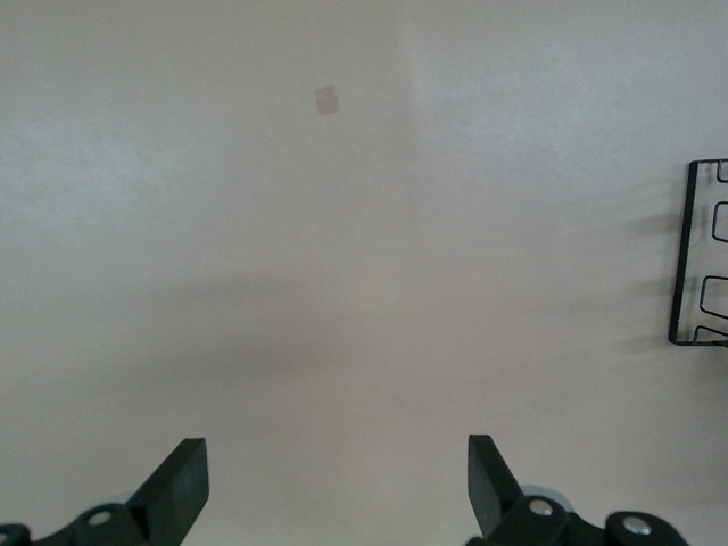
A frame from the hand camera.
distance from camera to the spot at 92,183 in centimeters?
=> About 54.0 centimeters
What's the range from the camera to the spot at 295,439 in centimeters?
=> About 60.0 centimeters
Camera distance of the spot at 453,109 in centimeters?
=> About 51.2 centimeters
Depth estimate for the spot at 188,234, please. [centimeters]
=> About 54.9 centimeters
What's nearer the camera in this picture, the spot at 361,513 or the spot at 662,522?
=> The spot at 662,522
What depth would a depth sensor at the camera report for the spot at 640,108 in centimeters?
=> About 50.6 centimeters
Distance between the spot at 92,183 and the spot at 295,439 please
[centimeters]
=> About 41.9 centimeters
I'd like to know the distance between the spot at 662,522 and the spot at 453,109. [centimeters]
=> About 48.7 centimeters
